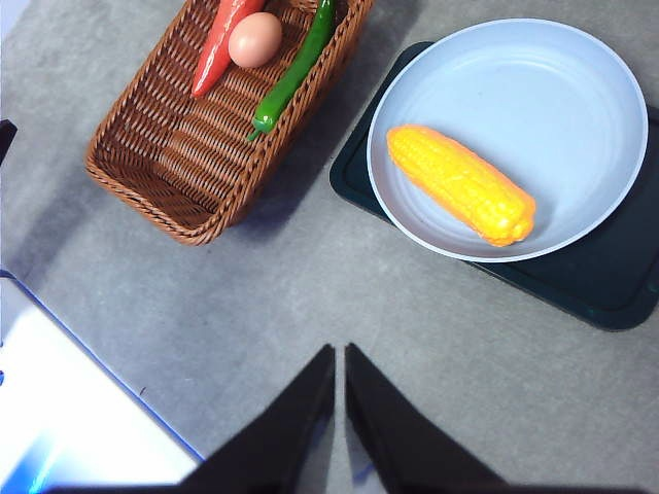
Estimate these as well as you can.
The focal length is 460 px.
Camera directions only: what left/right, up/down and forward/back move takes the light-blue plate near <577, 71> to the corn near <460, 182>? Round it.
left: 0.10 m; down: 0.09 m; back: 0.03 m
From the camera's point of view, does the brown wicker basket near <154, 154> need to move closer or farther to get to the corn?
closer
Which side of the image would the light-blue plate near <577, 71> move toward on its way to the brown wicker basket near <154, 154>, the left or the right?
left
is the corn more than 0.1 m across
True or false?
false
